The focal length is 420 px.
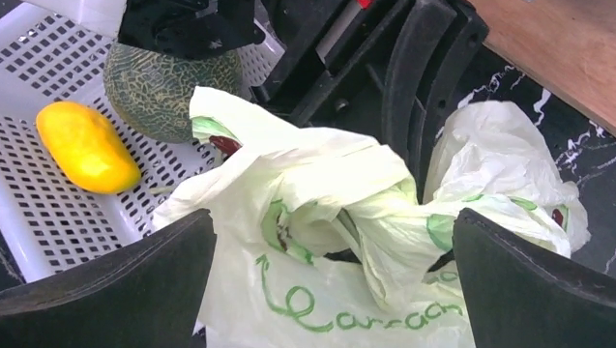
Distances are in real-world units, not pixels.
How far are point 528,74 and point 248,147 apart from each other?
353 millimetres

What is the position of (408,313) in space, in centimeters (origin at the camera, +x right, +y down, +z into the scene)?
(4.6, 6.3, 18.8)

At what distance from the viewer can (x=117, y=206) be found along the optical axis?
447mm

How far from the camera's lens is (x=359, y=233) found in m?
0.171

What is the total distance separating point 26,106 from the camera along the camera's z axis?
46.0cm

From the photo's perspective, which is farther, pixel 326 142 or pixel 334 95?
pixel 334 95

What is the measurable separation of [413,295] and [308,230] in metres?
0.056

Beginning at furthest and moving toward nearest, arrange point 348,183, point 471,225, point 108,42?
point 108,42
point 348,183
point 471,225

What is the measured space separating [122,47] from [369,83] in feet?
0.840

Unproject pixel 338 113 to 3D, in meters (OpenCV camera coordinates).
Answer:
(0.015, -0.028, 0.192)

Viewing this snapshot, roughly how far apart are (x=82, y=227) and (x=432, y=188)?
1.121ft

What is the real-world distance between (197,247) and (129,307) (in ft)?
0.135

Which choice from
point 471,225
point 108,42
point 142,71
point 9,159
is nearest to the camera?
point 471,225

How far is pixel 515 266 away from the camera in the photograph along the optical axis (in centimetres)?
9.4

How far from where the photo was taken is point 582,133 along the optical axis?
37.9cm

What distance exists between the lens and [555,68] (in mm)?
390

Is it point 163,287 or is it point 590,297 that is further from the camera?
point 163,287

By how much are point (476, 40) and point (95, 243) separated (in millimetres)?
369

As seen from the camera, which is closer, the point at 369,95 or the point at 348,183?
the point at 348,183

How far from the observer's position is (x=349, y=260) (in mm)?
190

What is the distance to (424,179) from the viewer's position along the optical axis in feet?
0.619

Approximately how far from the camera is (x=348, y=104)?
0.618ft

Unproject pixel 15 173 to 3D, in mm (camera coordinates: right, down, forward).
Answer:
(-259, -1, 389)
